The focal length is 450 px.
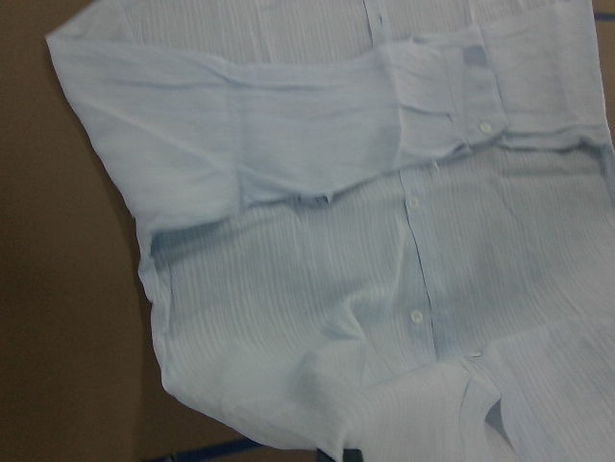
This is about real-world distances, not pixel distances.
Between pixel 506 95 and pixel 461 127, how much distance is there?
0.07 m

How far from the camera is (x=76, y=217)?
0.34 meters

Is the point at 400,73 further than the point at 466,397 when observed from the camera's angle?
Yes

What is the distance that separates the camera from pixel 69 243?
1.096ft

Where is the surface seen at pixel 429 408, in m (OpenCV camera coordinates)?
(0.067, 0.097, 0.249)

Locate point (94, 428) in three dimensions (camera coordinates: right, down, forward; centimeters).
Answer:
(-15.7, 14.4, 32.9)

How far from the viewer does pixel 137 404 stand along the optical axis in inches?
13.25

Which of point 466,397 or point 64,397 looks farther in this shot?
point 64,397

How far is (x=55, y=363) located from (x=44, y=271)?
0.07 m

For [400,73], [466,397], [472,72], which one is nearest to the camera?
[466,397]

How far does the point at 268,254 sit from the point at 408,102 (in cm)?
19.6

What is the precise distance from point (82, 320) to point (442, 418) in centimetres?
26.0

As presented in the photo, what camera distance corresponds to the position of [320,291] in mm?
358

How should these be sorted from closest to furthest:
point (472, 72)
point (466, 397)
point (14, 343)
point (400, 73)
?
point (466, 397)
point (14, 343)
point (400, 73)
point (472, 72)

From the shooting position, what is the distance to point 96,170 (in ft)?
1.11

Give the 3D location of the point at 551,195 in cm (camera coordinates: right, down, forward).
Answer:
(24.4, -3.8, 44.9)

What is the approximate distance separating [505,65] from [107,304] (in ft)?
1.44

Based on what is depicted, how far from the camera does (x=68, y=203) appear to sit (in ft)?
1.10

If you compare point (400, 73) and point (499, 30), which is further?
point (499, 30)

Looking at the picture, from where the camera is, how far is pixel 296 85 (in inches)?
15.09

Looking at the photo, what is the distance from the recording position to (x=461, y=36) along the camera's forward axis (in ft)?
1.47

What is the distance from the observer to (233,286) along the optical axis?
34.4 cm

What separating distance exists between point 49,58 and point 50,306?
0.608 feet
